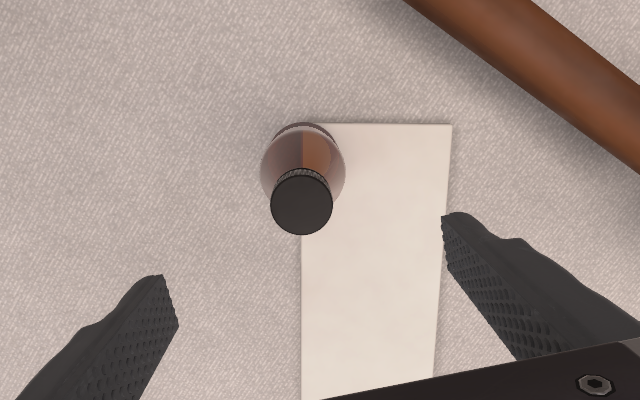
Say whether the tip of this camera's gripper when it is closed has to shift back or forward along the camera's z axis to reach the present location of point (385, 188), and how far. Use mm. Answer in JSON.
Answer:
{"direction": "forward", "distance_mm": 187}

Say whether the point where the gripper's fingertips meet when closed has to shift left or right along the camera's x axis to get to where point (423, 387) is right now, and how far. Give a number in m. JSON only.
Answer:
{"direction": "right", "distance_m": 0.021}

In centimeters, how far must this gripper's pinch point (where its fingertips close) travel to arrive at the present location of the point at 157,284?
5.7

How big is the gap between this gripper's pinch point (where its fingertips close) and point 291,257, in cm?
20.6

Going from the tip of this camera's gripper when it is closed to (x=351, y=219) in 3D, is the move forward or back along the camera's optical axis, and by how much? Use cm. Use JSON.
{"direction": "forward", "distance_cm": 19.2}

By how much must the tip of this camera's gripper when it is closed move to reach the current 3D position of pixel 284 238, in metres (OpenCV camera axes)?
(-0.024, 0.003, 0.200)

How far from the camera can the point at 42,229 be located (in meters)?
0.38

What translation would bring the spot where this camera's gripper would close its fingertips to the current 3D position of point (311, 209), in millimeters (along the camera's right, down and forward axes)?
(1, -24, 33)

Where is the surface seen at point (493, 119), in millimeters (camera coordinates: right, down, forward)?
(138, -64, 365)

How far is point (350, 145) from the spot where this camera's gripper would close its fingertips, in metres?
0.19

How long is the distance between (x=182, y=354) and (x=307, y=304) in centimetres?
12.1

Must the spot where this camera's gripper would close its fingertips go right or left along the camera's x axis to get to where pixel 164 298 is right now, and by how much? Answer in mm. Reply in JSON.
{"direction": "left", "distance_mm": 55}

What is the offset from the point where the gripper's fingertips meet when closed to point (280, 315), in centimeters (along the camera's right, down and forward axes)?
(-2.9, 7.2, 21.7)

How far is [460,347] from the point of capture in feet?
1.35

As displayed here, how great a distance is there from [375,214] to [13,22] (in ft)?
1.01

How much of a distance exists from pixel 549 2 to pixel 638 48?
0.265 ft

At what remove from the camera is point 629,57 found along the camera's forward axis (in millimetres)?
356

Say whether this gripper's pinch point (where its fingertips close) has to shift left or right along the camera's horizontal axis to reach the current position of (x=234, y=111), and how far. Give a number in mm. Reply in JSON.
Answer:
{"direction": "left", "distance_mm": 61}

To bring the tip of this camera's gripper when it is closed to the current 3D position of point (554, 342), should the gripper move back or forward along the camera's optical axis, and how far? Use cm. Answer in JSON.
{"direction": "back", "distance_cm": 8.8}

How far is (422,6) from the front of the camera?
0.918 feet
